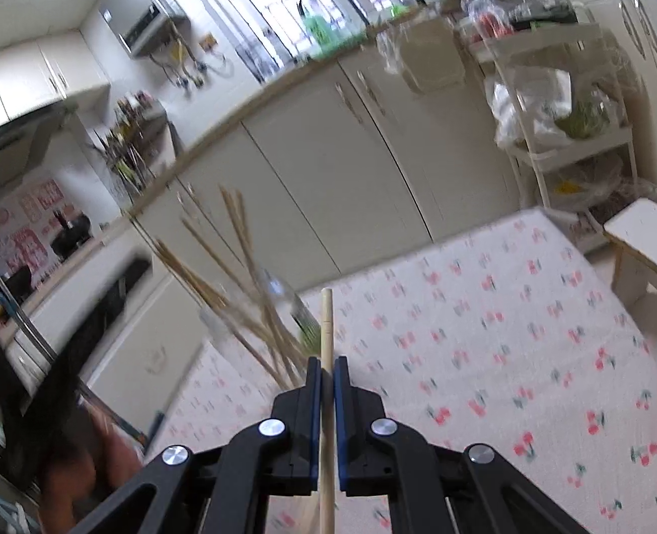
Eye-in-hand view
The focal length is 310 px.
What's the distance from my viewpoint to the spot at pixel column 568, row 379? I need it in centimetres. 14.3 centimetres.
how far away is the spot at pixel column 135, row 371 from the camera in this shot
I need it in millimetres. 1029 millimetres.
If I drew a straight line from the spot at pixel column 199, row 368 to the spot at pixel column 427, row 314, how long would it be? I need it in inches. 13.0 inches.
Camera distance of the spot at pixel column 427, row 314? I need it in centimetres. 27.0 centimetres.
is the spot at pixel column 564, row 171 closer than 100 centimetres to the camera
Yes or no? Yes.
